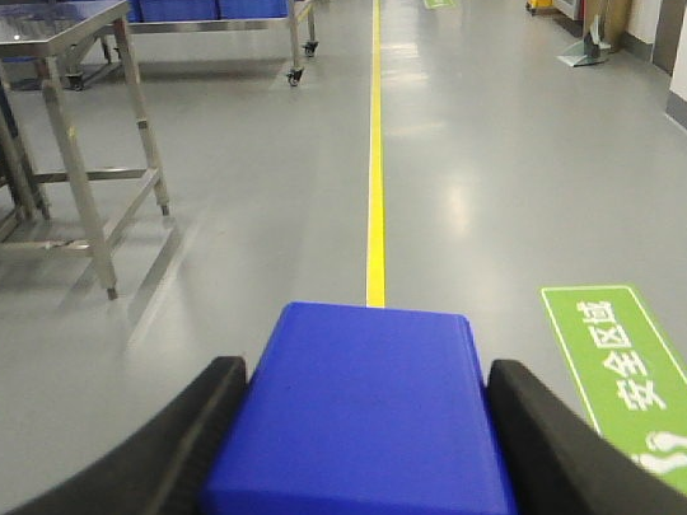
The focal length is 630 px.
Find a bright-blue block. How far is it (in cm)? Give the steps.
Location: (360, 464)
Edges: (228, 436), (494, 439)
Size in the image = sqrt((494 - 228)**2 + (439 - 436)**2) = 266 px
Actual size ~ 4.0 cm
Depth = focal length * actual size / size in the image = 630 * 4.0 / 266 = 9.5 cm
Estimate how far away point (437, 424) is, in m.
0.098
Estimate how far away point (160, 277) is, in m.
2.027
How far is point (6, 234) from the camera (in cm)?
229.4
